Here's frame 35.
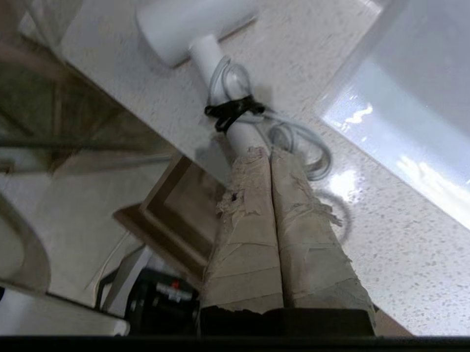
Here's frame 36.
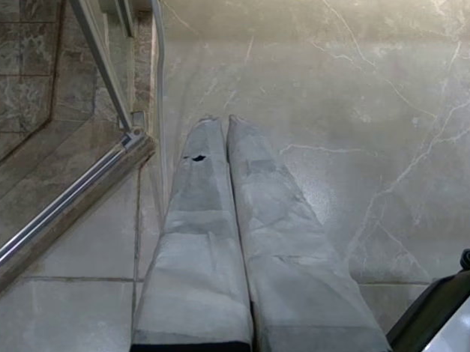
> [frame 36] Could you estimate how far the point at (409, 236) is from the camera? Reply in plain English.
56.3 centimeters or so.
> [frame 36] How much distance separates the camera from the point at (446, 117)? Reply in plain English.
The camera is 59.4 centimeters from the point at (446, 117).
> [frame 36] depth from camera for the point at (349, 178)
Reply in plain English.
The depth is 57.2 centimeters.
